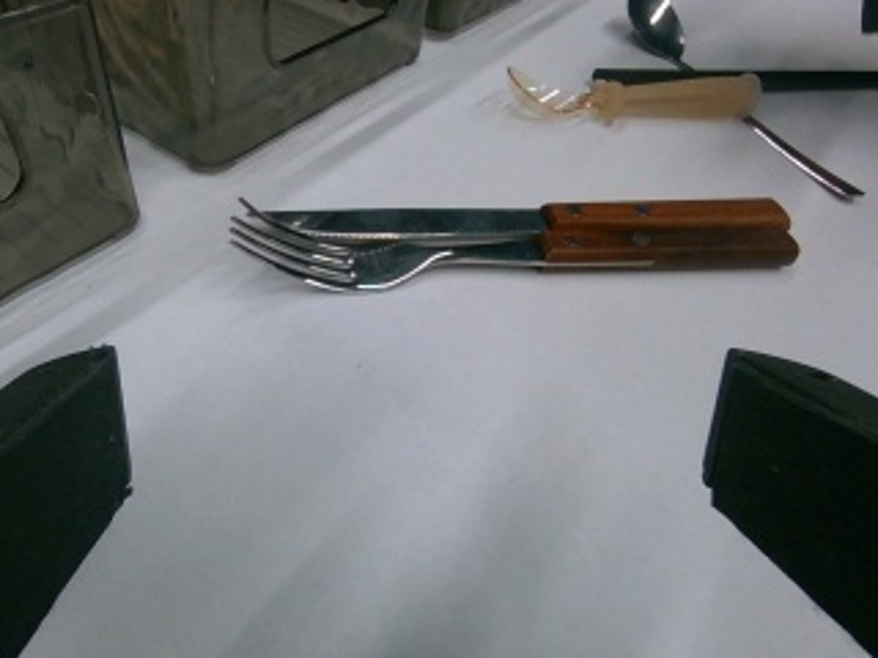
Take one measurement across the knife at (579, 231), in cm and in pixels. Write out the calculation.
Real size ~ 18.0 cm
Edge pixels: (294, 231), (786, 231)
Size in the image = 786 - 294 = 492 px
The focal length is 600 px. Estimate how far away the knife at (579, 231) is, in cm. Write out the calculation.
Depth = focal length * real size / size in the image = 600 * 18.0 / 492 = 22.0 cm
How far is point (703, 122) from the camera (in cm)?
29.1
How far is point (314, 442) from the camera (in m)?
0.16
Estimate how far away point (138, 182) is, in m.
0.22
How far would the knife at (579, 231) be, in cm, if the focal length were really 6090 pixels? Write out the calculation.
Depth = focal length * real size / size in the image = 6090 * 18.0 / 492 = 222.8 cm
